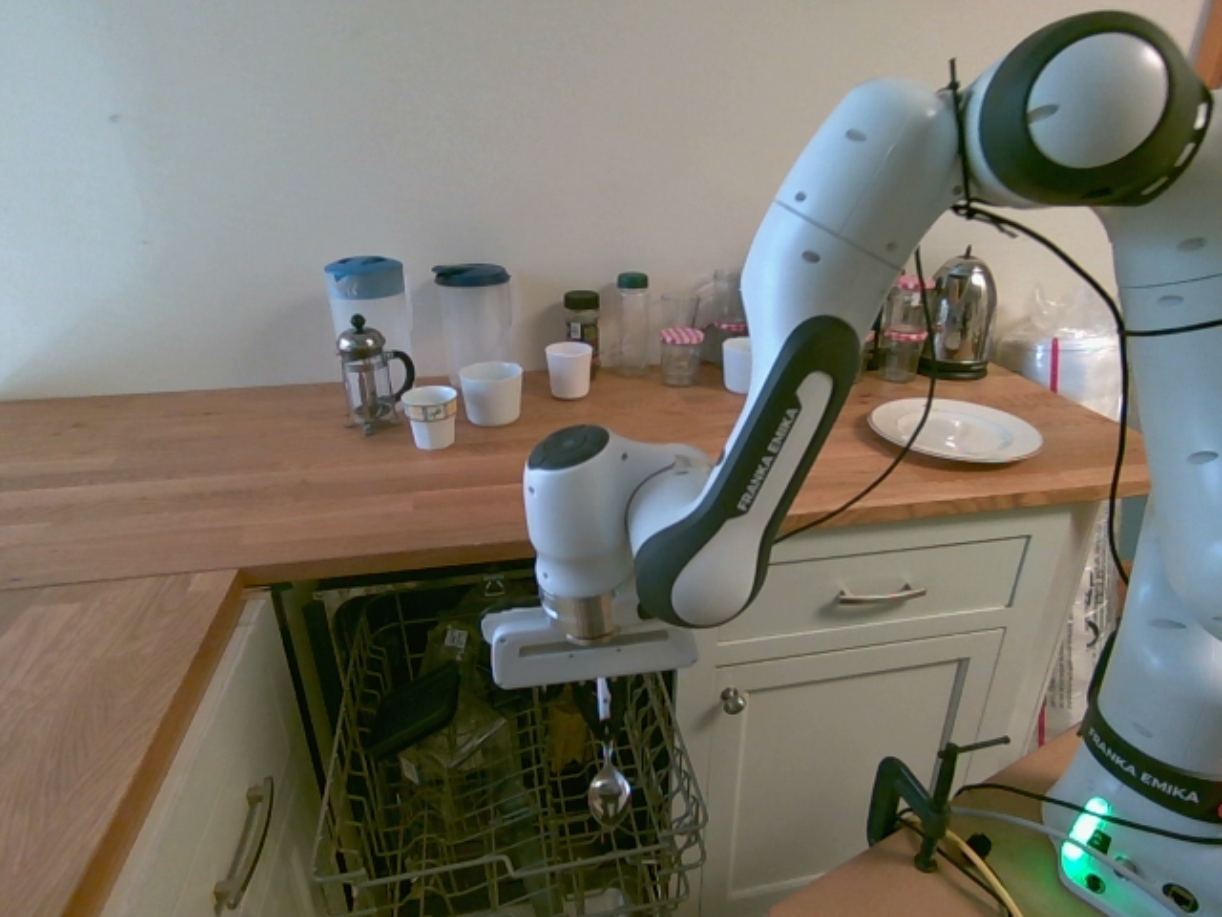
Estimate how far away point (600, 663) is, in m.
0.731
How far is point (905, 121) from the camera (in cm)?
50.3
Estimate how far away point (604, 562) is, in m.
0.652
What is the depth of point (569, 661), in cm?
72.7
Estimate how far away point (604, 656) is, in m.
0.726
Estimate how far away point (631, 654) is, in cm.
72.7
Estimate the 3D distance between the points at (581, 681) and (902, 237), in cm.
48.8
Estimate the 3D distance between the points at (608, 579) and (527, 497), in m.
0.101
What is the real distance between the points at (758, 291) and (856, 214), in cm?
8.4
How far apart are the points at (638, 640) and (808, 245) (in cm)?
38.8
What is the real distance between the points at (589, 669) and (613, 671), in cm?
2.4
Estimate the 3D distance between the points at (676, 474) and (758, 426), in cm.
11.5
